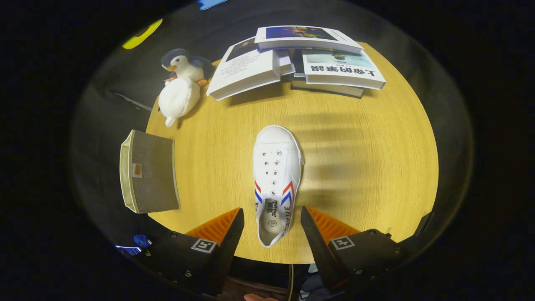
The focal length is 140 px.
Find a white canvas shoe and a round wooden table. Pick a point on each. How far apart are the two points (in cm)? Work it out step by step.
White canvas shoe: pixel (276, 179), depth: about 21.1 cm
Round wooden table: pixel (368, 167), depth: about 21.0 cm
Gap in the image plane: about 18.1 cm
Depth gap = 21.1 - 21.0 = 0.1 cm
Total distance = sqrt(gap in the image plane^2 + depth gap^2) = sqrt(18.1^2 + 0.1^2) = 18.1 cm
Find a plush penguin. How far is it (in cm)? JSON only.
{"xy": [190, 71], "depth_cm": 30.6}
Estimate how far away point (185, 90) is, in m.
0.30
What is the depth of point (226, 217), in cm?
11.7
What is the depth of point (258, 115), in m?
0.31
